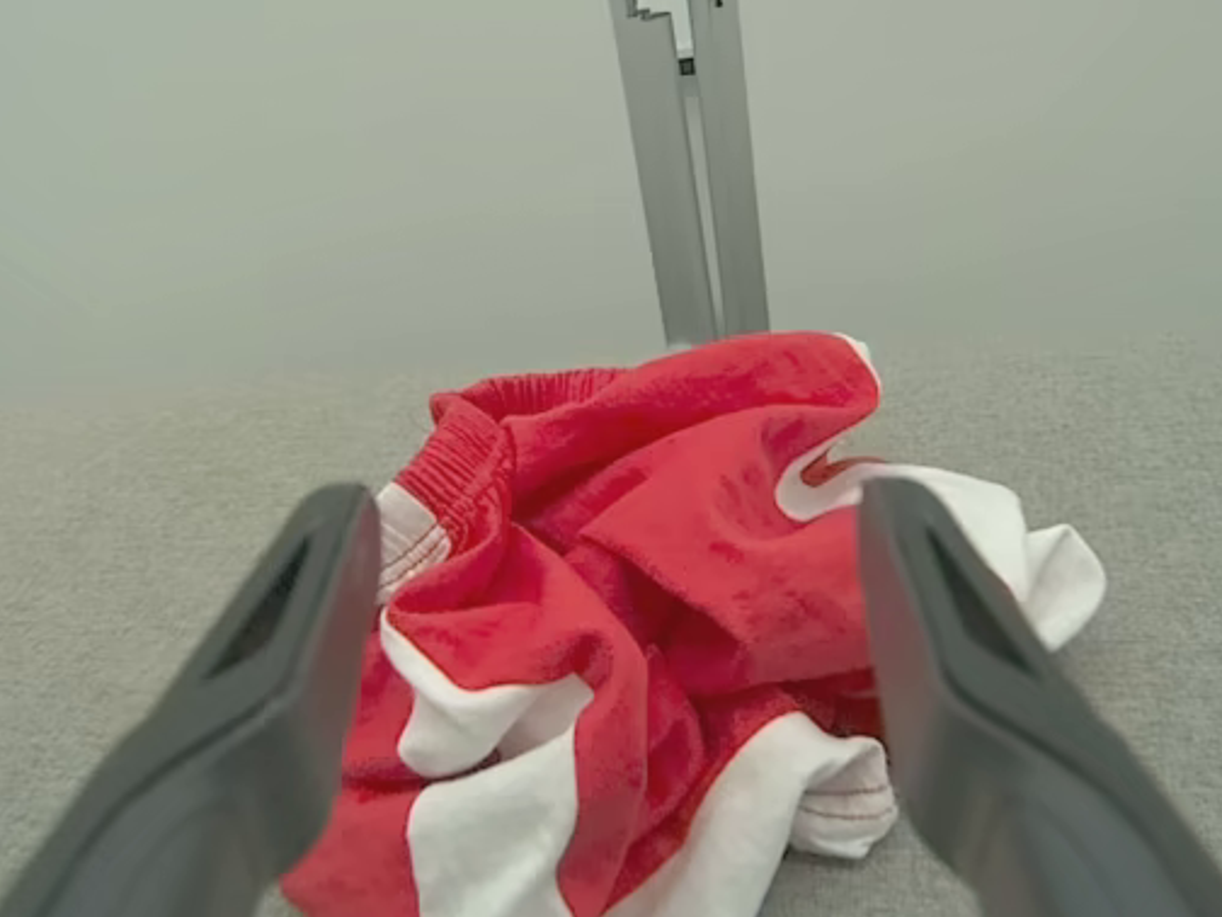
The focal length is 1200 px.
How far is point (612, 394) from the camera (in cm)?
29.5
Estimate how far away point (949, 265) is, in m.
0.790
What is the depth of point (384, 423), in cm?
50.3
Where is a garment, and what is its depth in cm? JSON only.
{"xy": [612, 668], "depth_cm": 22.9}
